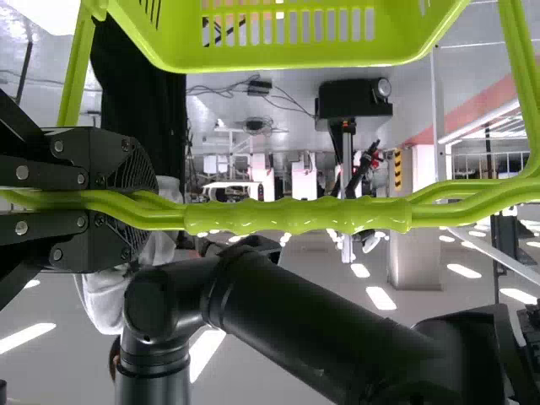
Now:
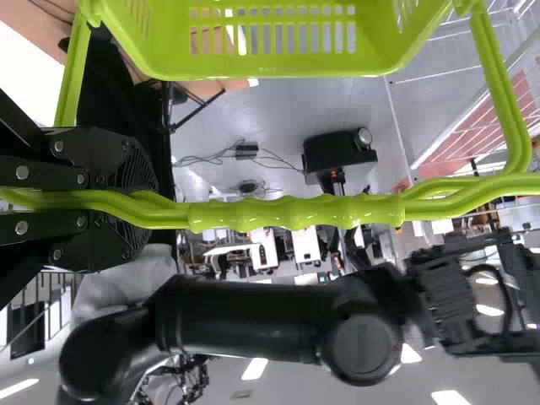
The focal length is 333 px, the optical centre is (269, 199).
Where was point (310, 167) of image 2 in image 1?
[323, 113]
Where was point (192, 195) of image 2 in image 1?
[197, 125]
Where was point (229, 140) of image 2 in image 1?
[243, 74]
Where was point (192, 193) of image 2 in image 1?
[198, 123]
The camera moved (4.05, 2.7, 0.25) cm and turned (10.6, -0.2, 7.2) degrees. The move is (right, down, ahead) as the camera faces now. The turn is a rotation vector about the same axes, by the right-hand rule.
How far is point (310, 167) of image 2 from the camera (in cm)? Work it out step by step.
Match in image 1: (323, 113)
Lens distortion: small
Corrected for the turn = (323, 113) rotated by (-10.6, 0.2, -7.2) degrees = (315, 170)
Parallax in x = 315 − 310 = 5 px, too small to triangulate
Depth by eye ≈ 270.1 cm
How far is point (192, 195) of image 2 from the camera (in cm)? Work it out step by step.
Match in image 1: (197, 125)
Lens distortion: small
Corrected for the turn = (197, 125) rotated by (-10.6, 0.2, -7.2) degrees = (195, 197)
Parallax in x = 195 − 192 = 3 px, too small to triangulate
Depth by eye ≈ 412.0 cm
